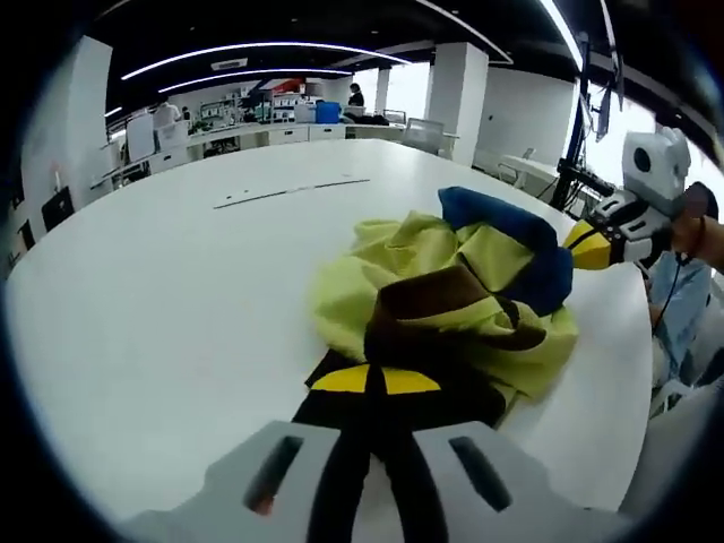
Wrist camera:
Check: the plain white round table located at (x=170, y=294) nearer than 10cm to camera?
Nope

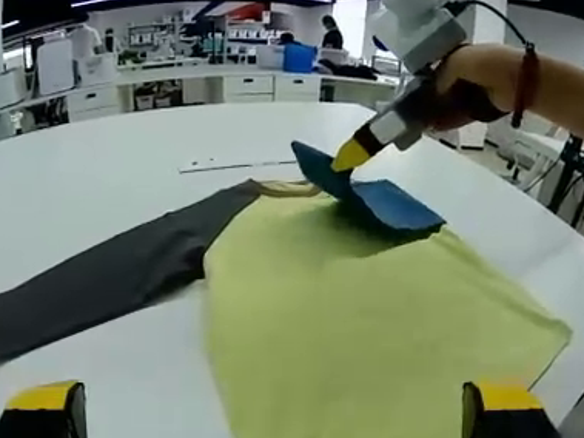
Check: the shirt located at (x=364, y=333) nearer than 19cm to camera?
Nope

